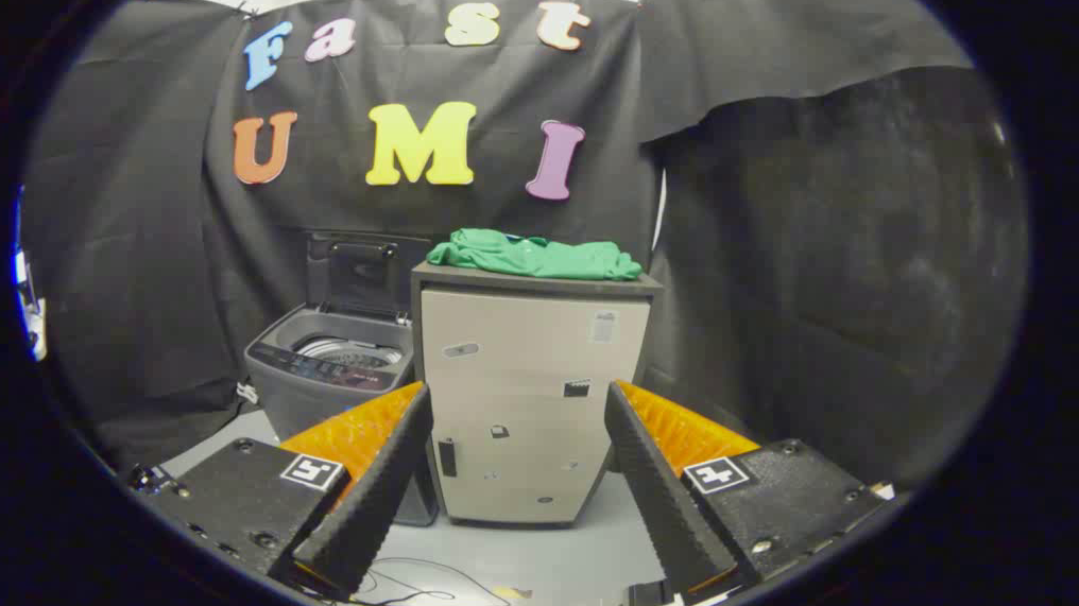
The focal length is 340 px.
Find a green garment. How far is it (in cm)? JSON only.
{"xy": [535, 256], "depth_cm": 58.1}
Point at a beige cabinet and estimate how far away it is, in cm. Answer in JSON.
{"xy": [530, 398], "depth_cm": 55.5}
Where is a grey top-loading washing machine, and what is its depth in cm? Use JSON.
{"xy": [329, 367], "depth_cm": 55.6}
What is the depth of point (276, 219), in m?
1.007
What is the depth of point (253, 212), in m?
0.987
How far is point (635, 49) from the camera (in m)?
1.010
